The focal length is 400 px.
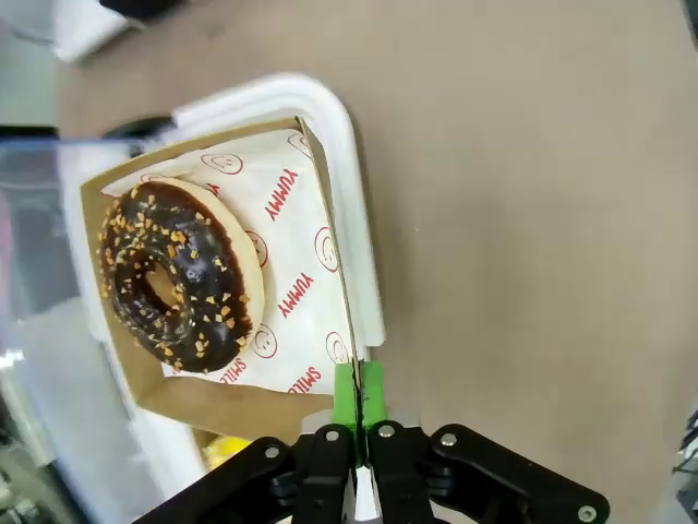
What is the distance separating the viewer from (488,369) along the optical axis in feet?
0.869

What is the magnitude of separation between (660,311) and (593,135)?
0.433ft

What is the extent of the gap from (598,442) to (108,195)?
37.7 cm

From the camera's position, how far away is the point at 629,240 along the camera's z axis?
0.214 meters

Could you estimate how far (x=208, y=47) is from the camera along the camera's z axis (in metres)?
0.266

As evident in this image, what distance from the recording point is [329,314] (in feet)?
0.554

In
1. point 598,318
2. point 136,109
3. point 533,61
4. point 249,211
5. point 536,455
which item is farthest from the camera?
point 136,109

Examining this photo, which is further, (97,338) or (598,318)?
(97,338)

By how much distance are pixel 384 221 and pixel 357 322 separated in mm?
70

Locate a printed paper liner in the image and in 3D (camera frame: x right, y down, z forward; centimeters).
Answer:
(289, 262), at (-2.5, -0.2, 16.5)

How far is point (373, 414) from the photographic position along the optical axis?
118mm

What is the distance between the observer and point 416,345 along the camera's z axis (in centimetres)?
27.6

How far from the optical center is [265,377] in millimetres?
193

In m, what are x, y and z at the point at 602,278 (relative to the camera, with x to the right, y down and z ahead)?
(0.170, 0.008, 0.226)

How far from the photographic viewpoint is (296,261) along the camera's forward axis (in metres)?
0.164

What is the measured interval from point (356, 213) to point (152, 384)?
0.538ft

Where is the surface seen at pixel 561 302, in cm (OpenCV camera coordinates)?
(14.3, 2.4, 23.8)

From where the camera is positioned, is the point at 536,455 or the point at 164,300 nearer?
the point at 164,300
